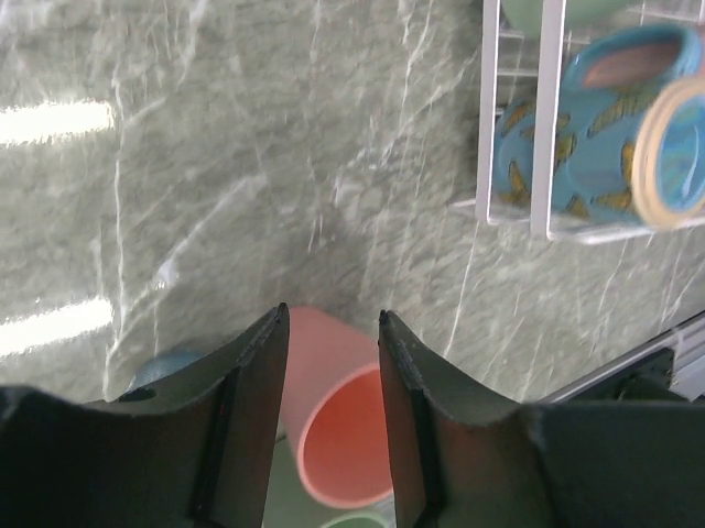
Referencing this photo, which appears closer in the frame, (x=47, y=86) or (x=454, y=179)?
(x=47, y=86)

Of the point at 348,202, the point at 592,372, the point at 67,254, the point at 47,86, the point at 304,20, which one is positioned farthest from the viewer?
the point at 592,372

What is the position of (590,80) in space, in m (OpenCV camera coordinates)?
(0.173, -0.134, 0.308)

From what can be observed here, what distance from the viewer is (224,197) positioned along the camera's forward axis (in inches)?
11.37

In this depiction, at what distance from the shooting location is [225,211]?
0.291 meters

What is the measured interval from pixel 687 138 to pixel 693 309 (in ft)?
1.651

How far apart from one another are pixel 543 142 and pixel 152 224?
250mm

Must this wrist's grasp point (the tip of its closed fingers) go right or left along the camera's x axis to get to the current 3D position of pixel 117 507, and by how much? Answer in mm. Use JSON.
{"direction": "left", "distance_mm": 21}

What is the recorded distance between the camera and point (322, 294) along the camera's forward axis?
33.9cm

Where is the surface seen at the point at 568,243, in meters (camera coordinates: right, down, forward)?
(0.230, -0.024, 0.453)

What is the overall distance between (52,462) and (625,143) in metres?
0.270

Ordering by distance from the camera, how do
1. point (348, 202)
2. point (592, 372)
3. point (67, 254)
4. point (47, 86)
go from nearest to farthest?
point (47, 86)
point (67, 254)
point (348, 202)
point (592, 372)

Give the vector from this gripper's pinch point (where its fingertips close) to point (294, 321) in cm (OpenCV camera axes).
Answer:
(-3.4, 2.1, 15.4)

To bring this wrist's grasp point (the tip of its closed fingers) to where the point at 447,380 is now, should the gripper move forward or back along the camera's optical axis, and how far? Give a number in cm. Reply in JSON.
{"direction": "back", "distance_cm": 6.2}

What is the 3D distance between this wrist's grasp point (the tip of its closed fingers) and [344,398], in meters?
0.168

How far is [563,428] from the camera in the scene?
3.2 centimetres

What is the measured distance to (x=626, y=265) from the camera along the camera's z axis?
0.509 metres

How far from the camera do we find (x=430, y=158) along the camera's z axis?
0.352 m

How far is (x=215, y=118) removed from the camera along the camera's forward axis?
0.901 ft

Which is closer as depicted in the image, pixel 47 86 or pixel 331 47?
pixel 47 86

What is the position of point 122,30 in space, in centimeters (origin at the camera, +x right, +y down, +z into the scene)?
(-12.9, -13.4, 24.2)

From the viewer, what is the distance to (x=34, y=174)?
0.240 metres

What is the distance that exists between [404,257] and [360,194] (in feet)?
0.228

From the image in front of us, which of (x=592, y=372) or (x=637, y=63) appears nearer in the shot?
(x=637, y=63)

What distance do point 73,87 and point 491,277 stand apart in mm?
359

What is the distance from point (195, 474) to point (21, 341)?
10.30 inches

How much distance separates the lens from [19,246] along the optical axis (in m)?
0.246
